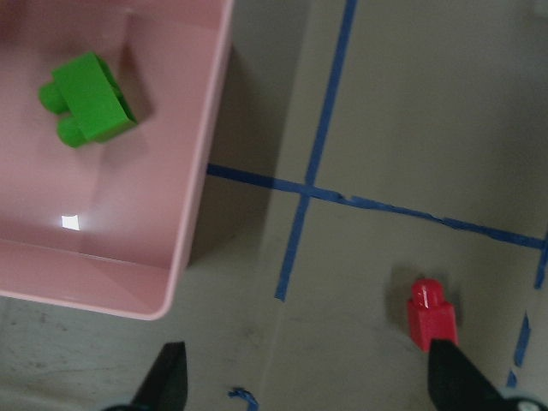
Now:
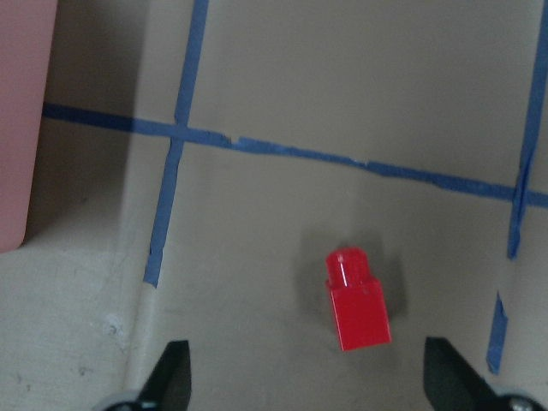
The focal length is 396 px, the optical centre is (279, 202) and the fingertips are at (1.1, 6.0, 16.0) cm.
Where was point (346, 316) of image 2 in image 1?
[427, 328]
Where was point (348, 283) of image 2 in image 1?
[429, 305]
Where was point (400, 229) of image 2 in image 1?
[462, 266]
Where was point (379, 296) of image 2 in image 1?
[451, 315]
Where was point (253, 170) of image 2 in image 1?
[360, 220]
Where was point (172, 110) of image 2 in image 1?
[303, 173]
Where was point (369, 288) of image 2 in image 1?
[444, 309]
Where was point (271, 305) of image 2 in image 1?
[366, 316]
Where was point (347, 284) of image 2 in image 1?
[427, 306]
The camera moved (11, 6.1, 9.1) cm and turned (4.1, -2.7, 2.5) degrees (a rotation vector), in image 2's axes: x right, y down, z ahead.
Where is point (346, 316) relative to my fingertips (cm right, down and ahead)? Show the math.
Same point in image 1: (427, 328)
Lens distortion: small
Corrected for the turn = (427, 328) rotated by (-4.1, 2.7, -2.5) degrees = (459, 355)
Shift in x = 459 − 346 = 113 px
Pixels from centre = 459 − 279 = 180 px
Depth = (focal length × move right − pixels from centre × move ahead) / shift = (396 × 11 − 180 × 9.1) / 113 = (4356 − 1638) / 113 = 2718 / 113 = 24.1 cm
Right of the camera = (x − centre x) × depth / focal length = (346 − 279) × 24.1 / 396 = 4.1 cm
Down from the camera = (y − centre y) × depth / focal length = (316 − 202) × 24.1 / 396 = 6.9 cm
Offset = (right, down, depth) − fingertips = (4.1, 6.9, 24.1) − (1.1, 6.0, 16.0) = (3.0, 0.9, 8.1) cm
Is that point where the fingertips would close? no
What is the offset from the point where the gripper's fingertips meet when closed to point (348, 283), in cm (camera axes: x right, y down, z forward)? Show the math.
Same point in image 1: (429, 305)
Lens distortion: small
Corrected for the turn = (429, 305) rotated by (-4.1, 2.7, -2.5) degrees = (459, 331)
Shift in x = 459 − 348 = 111 px
Pixels from centre = 459 − 279 = 180 px
Depth = (focal length × move right − pixels from centre × move ahead) / shift = (396 × 11 − 180 × 9.1) / 111 = (4356 − 1638) / 111 = 2718 / 111 = 24.5 cm
Right of the camera = (x − centre x) × depth / focal length = (348 − 279) × 24.5 / 396 = 4.3 cm
Down from the camera = (y − centre y) × depth / focal length = (283 − 202) × 24.5 / 396 = 5.0 cm
Offset = (right, down, depth) − fingertips = (4.3, 5.0, 24.5) − (1.1, 6.0, 16.0) = (3.2, -1.0, 8.5) cm
Is that point where the fingertips would close? no
